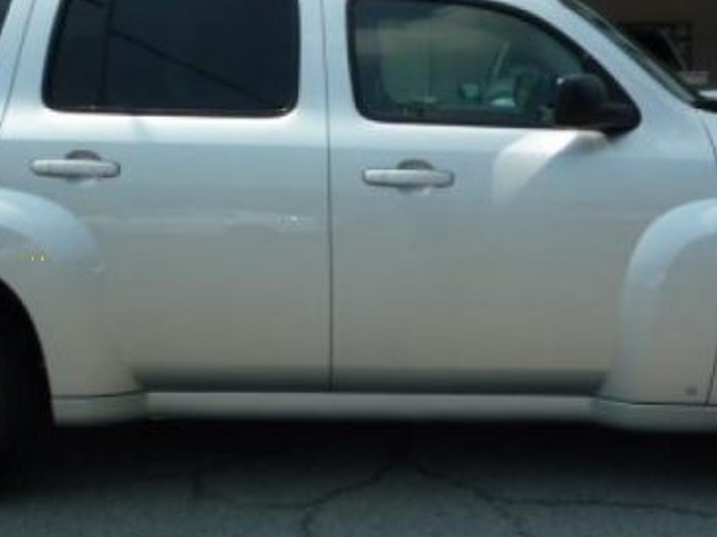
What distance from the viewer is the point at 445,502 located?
15.8 ft

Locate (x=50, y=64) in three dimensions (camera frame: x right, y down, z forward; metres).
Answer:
(-1.02, -0.68, 4.67)

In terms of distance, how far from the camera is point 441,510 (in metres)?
4.73

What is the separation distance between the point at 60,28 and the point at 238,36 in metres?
0.59

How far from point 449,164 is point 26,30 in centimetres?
148

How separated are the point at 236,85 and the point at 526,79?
3.18ft

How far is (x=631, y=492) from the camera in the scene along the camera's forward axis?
4869 mm

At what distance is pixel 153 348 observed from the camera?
4.63 metres

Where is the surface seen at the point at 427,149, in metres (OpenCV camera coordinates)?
(0.22, -0.38, 4.51)

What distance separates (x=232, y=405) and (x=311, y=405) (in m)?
0.26

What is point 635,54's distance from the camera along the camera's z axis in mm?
4808

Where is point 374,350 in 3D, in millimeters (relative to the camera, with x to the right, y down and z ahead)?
(52, 264, 4599)

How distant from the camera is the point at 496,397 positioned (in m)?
4.65

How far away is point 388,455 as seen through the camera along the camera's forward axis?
17.5 feet

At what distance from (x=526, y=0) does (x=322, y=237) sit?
1.09 meters

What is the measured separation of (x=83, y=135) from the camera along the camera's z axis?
4.56 m

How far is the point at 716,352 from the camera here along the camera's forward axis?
451cm

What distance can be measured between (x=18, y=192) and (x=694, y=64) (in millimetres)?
14979
